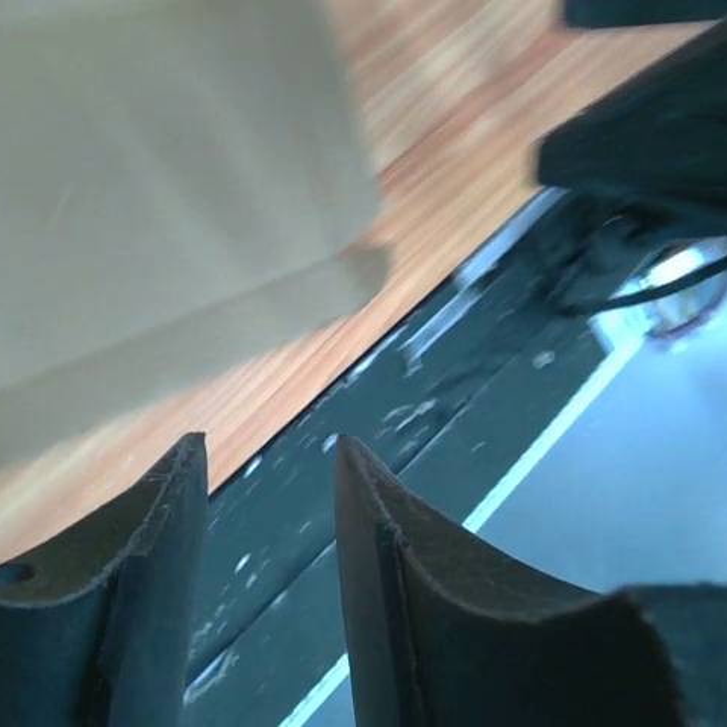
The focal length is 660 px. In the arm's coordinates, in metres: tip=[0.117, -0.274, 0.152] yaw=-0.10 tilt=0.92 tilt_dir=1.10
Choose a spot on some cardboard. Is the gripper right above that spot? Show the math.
Cardboard: at (62, 212)
Where the gripper would land: (118, 391)
Gap right in the image: about -0.025 m
Gap up in the image: about 0.075 m
Image right, in the arm's axes = (cos(yaw), sin(yaw)) = (cos(-0.10), sin(-0.10)) = (0.995, -0.100)
Image up, in the arm's axes = (-sin(yaw), cos(yaw)) = (0.100, 0.995)
Move = gap right * image right + gap up * image up = -0.025 * (0.995, -0.100) + 0.075 * (0.100, 0.995) = (-0.017, 0.077) m
Goal = tip + move = (0.117, -0.274) + (-0.017, 0.077) = (0.100, -0.197) m
Length of the move = sqrt((-0.017)^2 + 0.077^2) = 0.079 m
Lined up (within 0.02 m)? 0.079 >= 0.02, so no
